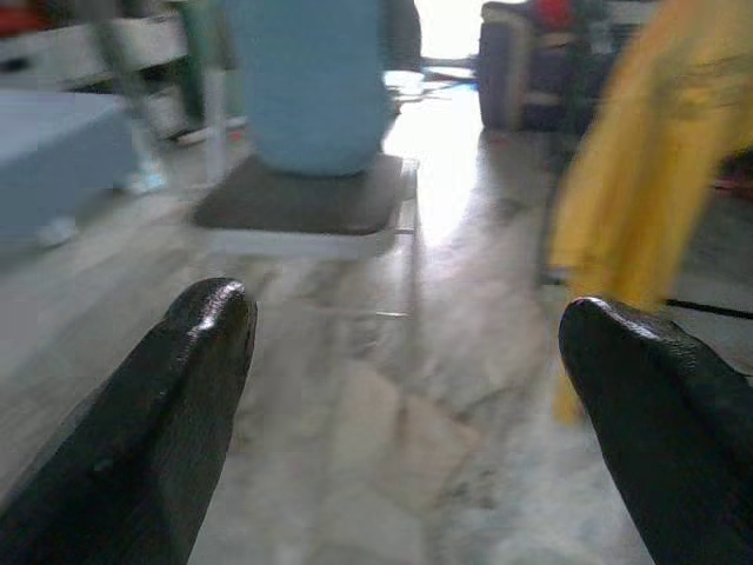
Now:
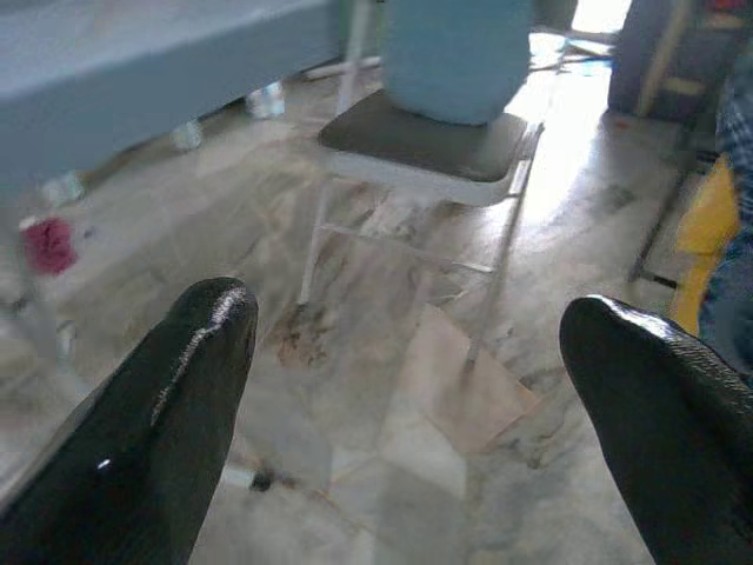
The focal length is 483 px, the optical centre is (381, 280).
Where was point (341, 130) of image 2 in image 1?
[216, 206]
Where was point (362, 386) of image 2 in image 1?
[295, 467]
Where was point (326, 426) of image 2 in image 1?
[263, 524]
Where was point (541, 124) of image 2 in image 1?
[417, 160]
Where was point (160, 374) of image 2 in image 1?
on the gripper
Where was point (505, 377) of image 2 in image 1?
[439, 418]
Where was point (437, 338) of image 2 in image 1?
[363, 393]
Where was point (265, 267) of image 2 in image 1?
hidden
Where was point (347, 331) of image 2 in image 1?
[269, 409]
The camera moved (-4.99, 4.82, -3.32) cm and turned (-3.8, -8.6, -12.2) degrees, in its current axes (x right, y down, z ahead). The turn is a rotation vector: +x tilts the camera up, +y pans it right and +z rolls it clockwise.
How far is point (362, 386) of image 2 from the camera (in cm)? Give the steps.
Same point in image 1: (295, 467)
Lens distortion: small
With the camera's turn undone = (295, 467) rotated by (3.8, 8.6, 12.2) degrees = (336, 414)
Shift in y = 414 - 386 = 28 px
Pixels from centre = 414 - 280 = 134 px
Depth = (focal length × move down - pixels from centre × move ahead) / shift = (483 × 4.82 - 134 × (-3.32)) / 28 = (2328.06 - (-444.88)) / 28 = 2772.94 / 28 = 99.0 cm
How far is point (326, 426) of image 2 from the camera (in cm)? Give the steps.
Same point in image 1: (263, 524)
Lens distortion: small
With the camera's turn undone = (263, 524) rotated by (3.8, 8.6, 12.2) degrees = (297, 458)
Shift in y = 458 - 426 = 32 px
Pixels from centre = 458 - 280 = 178 px
Depth = (focal length × move down - pixels from centre × move ahead) / shift = (483 × 4.82 - 178 × (-3.32)) / 32 = (2328.06 - (-590.96)) / 32 = 2919.02 / 32 = 91.2 cm
